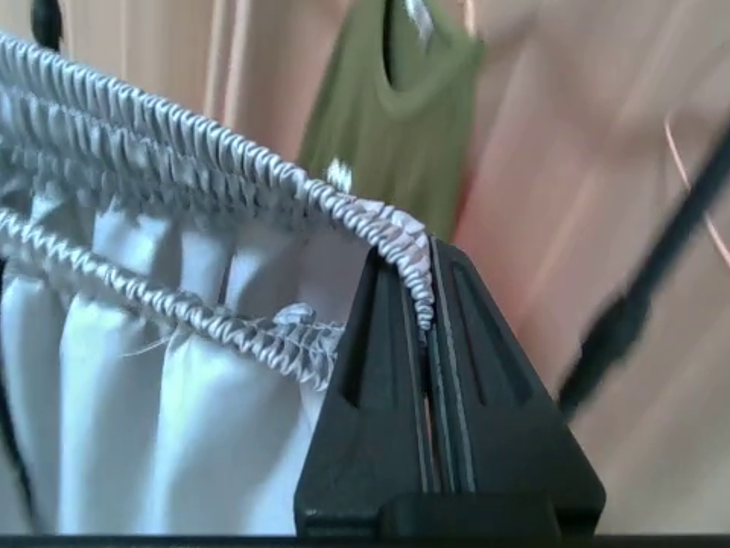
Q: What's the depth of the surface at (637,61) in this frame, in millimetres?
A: around 447 mm
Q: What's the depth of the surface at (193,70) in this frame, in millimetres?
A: around 668 mm
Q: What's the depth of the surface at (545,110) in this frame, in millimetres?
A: around 509 mm
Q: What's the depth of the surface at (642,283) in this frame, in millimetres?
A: around 333 mm
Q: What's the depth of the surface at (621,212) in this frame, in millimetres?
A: around 514 mm
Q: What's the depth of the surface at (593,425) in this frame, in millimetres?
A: around 642 mm
